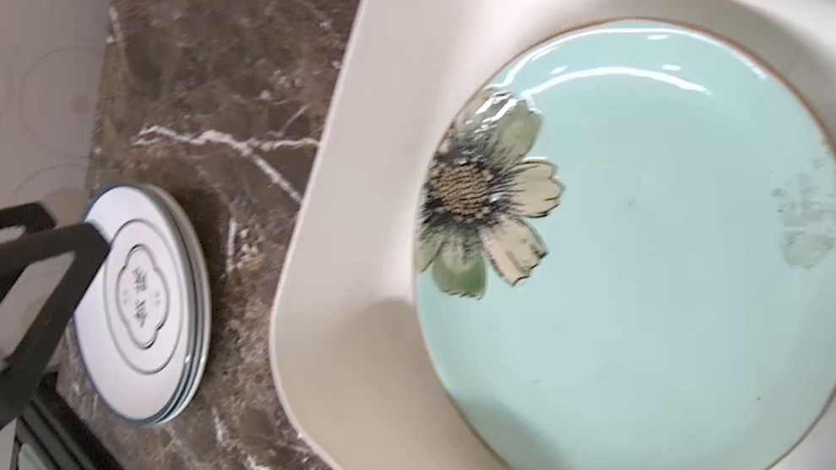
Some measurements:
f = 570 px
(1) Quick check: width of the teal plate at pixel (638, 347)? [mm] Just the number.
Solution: 197
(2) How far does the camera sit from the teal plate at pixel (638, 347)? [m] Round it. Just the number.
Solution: 0.26
